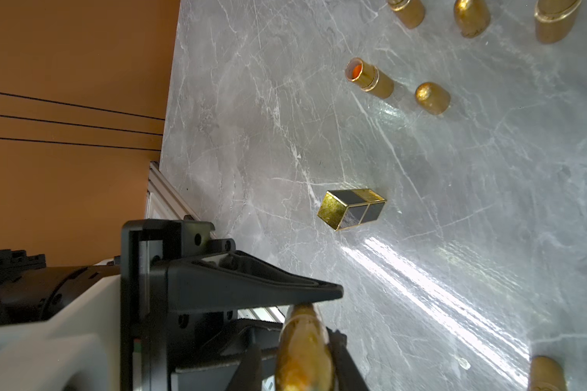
Q: I want to know the distance between the gripper fingertips and the bullet-shaped gold cap at pixel [471, 8].
A: 22.6 cm
Q: From the tips of the fingers, how far is it to the gold-black box at pixel [349, 208]?
A: 12.6 cm
